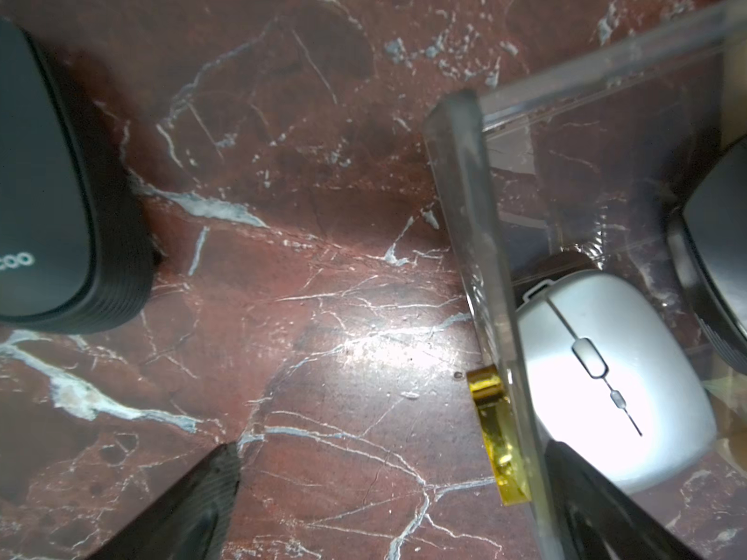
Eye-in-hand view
Query: To give the silver mouse at x=618, y=393 more sideways clearance from the black mouse at x=45, y=249, which way should the silver mouse at x=618, y=393 be slid in the image, left or right?
(1) right
(2) left
Result: 1
Query: Which side of the black mouse at x=45, y=249 needs a block so the silver mouse at x=618, y=393 can't slide sideways into it, right or left, from the camera's view?
(1) right
(2) left
Result: 1
